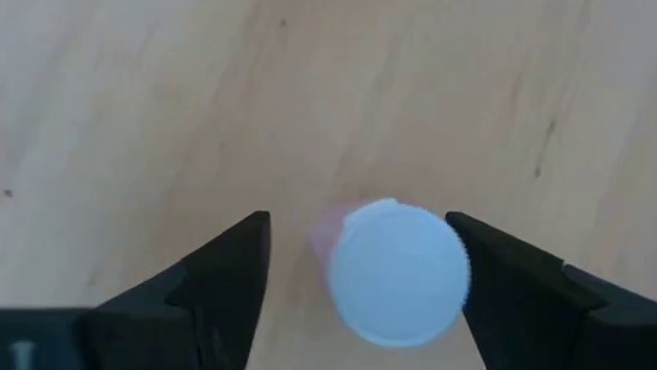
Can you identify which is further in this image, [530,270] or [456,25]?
[456,25]

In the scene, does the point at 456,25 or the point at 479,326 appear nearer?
the point at 479,326

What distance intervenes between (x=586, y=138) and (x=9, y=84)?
0.198 metres

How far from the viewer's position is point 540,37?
0.467 feet

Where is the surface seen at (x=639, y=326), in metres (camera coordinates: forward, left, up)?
(0.055, -0.043, -0.019)

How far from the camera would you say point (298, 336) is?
0.131 m

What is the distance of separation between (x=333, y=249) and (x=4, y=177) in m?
0.114

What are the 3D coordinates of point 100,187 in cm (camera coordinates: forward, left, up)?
(12.4, 7.3, -0.1)

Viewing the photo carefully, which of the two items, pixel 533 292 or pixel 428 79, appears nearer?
pixel 533 292

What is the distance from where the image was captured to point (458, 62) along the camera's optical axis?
138mm

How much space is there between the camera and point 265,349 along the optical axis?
0.129 m

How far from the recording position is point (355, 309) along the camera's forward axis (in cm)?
7.2

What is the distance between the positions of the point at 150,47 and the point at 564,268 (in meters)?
0.130

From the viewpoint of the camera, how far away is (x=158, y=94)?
12.6 cm

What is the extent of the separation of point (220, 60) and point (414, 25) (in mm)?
69

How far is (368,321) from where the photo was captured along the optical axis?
72mm

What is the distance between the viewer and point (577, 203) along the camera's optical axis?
0.143m

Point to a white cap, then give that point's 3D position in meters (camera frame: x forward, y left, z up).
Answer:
(399, 275), at (0.072, -0.013, -0.016)
